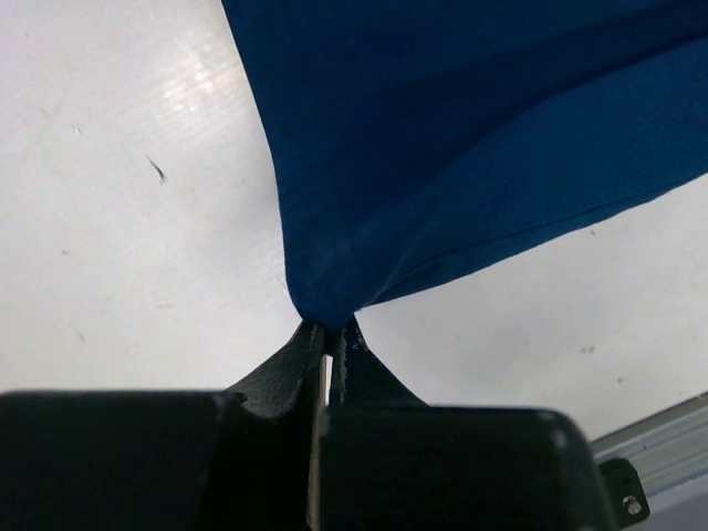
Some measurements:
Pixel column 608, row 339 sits 11 inches from the camera.
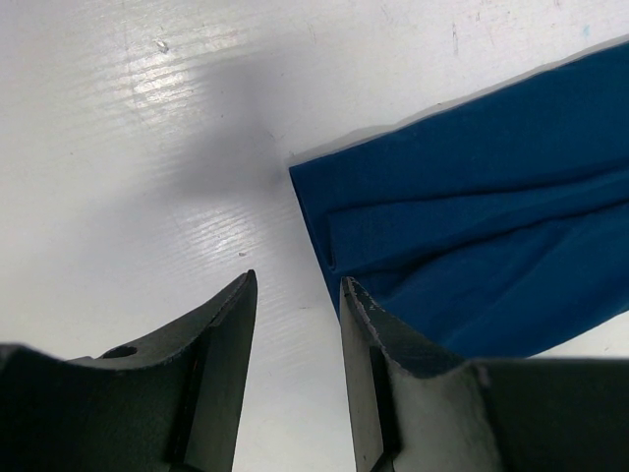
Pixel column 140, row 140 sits 8 inches from the camera.
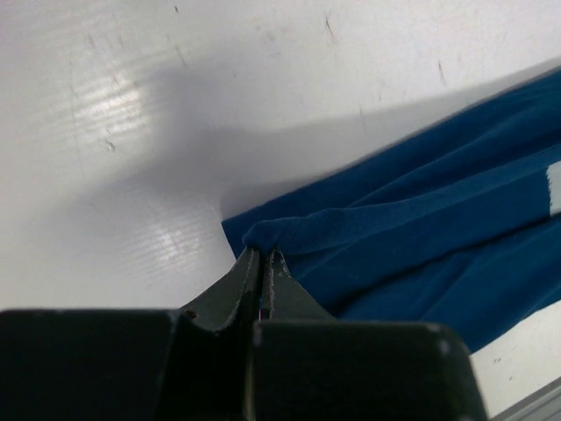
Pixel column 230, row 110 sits 8 inches from the camera.
